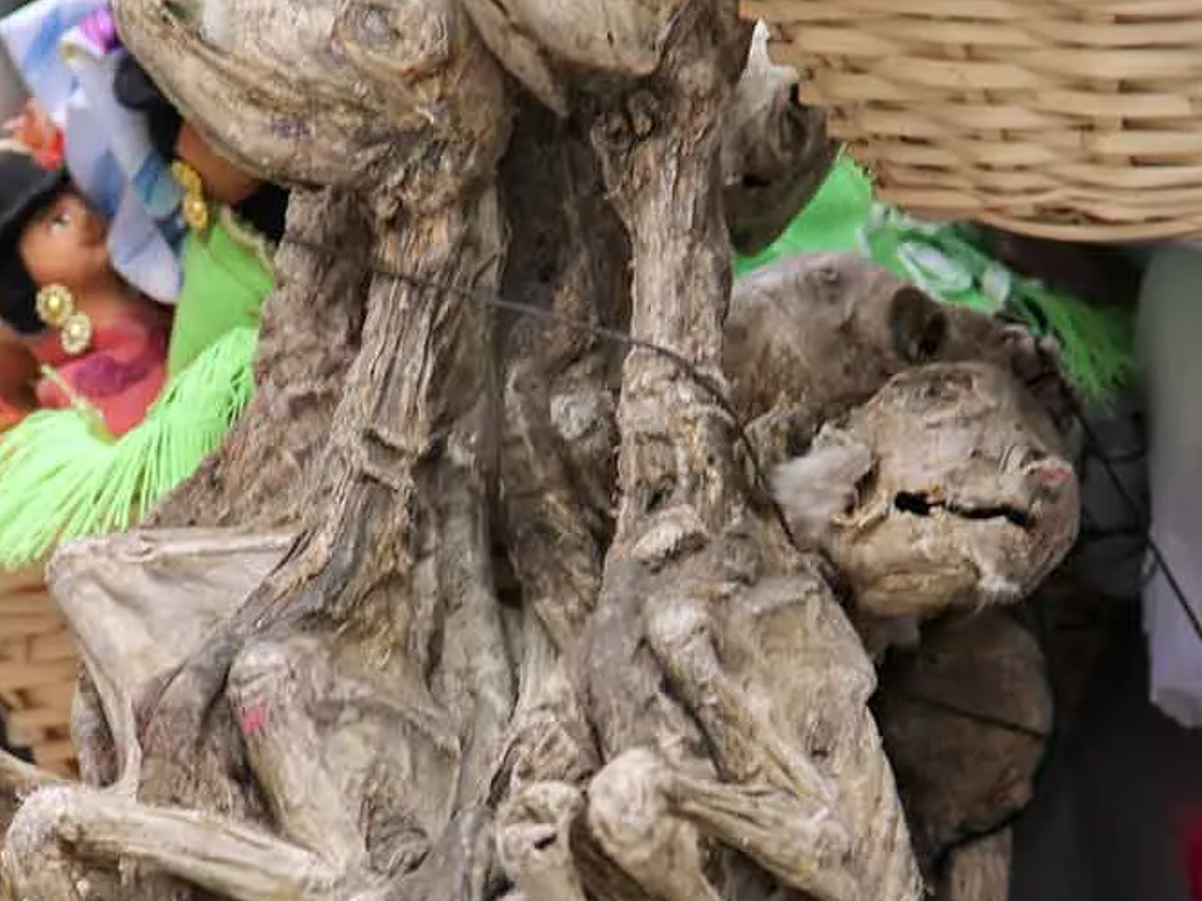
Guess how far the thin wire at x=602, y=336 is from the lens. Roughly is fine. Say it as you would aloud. one hundred fourteen centimetres
